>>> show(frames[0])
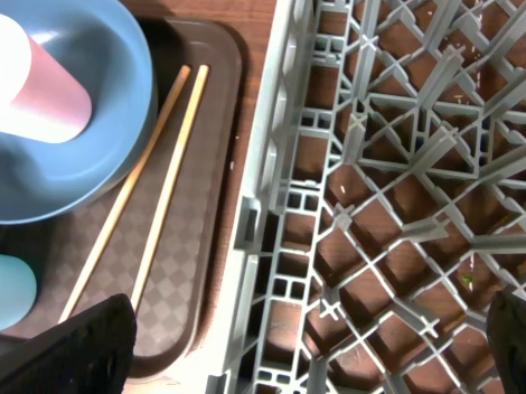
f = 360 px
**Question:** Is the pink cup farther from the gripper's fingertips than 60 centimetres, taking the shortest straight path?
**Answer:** No.

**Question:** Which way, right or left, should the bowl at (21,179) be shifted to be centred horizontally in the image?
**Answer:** Right.

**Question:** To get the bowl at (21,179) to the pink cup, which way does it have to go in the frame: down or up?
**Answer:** Up.

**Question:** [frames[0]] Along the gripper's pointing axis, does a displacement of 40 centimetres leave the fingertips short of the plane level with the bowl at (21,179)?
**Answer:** No.

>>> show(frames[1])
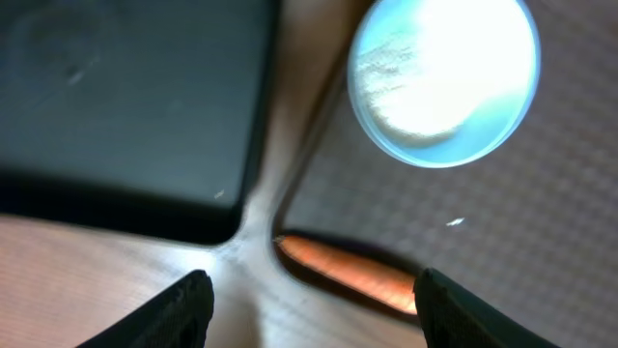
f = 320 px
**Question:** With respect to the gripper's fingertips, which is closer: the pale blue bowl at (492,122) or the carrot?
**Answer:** The carrot.

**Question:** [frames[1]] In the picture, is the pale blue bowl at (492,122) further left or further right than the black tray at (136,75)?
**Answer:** Right.

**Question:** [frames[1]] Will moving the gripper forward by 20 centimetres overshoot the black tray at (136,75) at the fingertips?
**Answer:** Yes.

